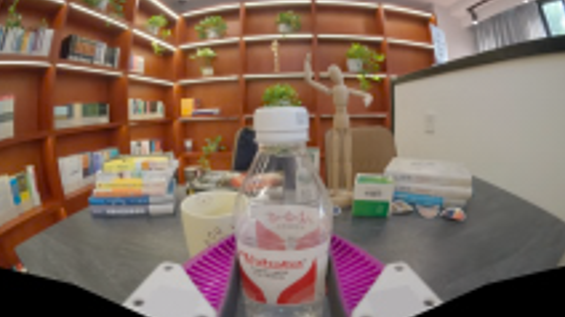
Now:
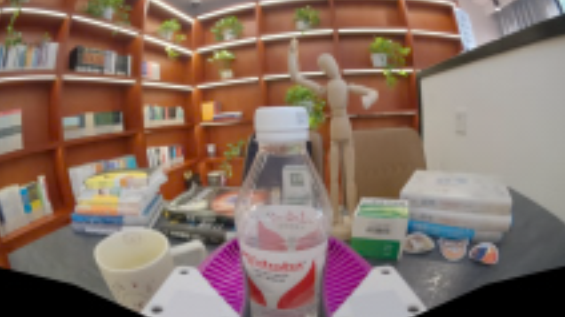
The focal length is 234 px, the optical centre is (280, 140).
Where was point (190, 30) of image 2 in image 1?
[174, 26]
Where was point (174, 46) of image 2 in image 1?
[159, 41]
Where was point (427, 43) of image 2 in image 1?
[401, 52]
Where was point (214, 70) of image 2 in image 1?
[195, 67]
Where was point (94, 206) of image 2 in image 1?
[116, 188]
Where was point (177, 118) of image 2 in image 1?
[157, 112]
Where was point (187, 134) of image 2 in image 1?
[166, 129]
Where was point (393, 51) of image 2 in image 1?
[368, 58]
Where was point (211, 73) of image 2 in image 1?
[192, 69]
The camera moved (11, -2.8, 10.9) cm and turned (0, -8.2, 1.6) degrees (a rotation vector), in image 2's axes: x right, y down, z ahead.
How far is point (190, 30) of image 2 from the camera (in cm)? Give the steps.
Match in image 1: (174, 26)
Lens distortion: too large to triangulate
Depth by eye ≈ 246.7 cm
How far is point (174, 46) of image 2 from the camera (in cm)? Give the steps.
Match in image 1: (159, 41)
Lens distortion: too large to triangulate
Depth by eye ≈ 208.1 cm
